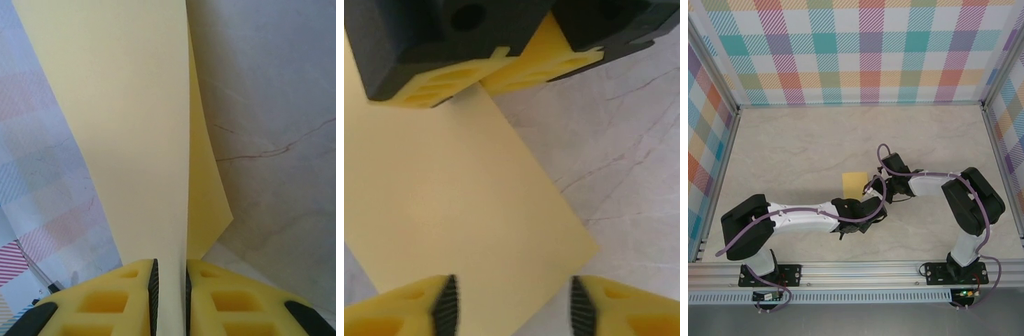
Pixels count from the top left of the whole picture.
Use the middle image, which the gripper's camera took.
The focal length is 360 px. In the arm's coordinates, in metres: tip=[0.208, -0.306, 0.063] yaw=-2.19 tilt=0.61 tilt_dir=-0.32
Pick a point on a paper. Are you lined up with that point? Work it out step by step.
Paper: at (424, 184)
Spot straight below the gripper: (537, 264)
Gap right in the image ≈ -0.048 m
Gap up in the image ≈ 0.031 m
Image right, in the arm's axes = (cos(yaw), sin(yaw)) = (cos(-2.19), sin(-2.19)) = (-0.580, -0.814)
Image up, in the arm's axes = (-sin(yaw), cos(yaw)) = (0.814, -0.580)
Move = gap right × image right + gap up × image up = -0.048 × (-0.580, -0.814) + 0.031 × (0.814, -0.580) = (0.053, 0.021) m
Target = tip + move = (0.208, -0.306) + (0.053, 0.021) = (0.261, -0.285) m
Length of the move = √(0.053² + 0.021²) = 0.057 m
Lined up (within 0.02 m)? 0.057 ≥ 0.02, so no
